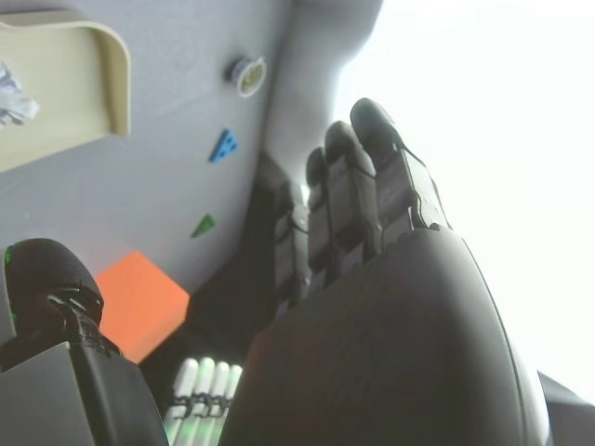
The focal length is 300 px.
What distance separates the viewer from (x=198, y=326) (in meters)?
0.73

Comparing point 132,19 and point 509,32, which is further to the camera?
point 509,32

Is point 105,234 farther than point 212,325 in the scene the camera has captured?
No

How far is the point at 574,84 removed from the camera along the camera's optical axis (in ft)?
0.88

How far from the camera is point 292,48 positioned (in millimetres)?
369

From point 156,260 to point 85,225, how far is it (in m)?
0.18

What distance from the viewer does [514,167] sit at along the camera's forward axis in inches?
14.27

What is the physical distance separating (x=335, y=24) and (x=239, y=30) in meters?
0.10

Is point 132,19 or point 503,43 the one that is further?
point 503,43

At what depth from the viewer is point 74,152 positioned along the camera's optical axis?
236 millimetres

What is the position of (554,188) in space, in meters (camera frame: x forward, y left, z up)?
(0.358, -0.279, 0.058)

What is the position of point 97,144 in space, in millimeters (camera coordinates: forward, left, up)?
(249, 181, 76)

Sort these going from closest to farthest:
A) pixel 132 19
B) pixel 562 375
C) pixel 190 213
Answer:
pixel 132 19
pixel 190 213
pixel 562 375

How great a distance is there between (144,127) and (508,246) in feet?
1.62

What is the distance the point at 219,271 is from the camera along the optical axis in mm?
800

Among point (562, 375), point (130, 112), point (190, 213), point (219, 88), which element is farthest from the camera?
point (562, 375)

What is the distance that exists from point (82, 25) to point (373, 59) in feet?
0.87

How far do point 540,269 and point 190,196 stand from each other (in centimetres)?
53.3

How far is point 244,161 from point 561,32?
40.9 cm

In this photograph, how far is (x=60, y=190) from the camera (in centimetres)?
24.6

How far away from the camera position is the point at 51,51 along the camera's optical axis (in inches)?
6.90

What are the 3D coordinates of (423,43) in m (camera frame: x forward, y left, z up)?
(0.300, -0.103, 0.191)

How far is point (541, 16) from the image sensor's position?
242mm
